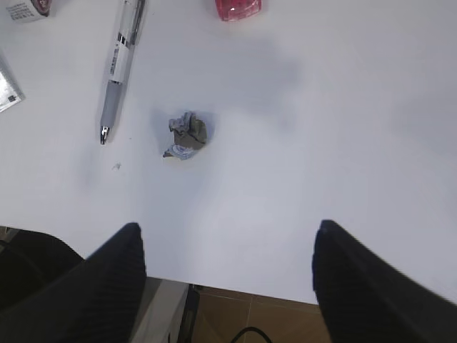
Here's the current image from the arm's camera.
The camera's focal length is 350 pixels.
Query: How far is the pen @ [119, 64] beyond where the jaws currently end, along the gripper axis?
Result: Around 210 millimetres
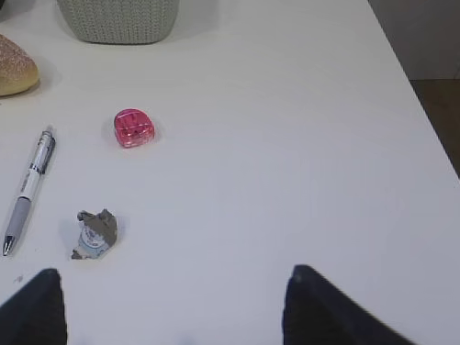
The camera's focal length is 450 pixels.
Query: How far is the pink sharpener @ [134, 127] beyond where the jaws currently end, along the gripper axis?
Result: Around 333 millimetres
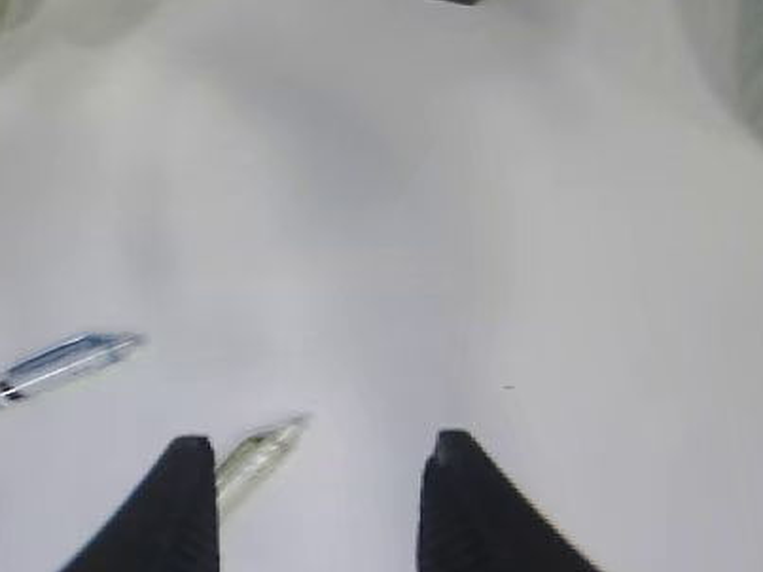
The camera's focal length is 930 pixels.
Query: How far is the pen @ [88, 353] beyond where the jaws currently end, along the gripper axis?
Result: Around 244 millimetres
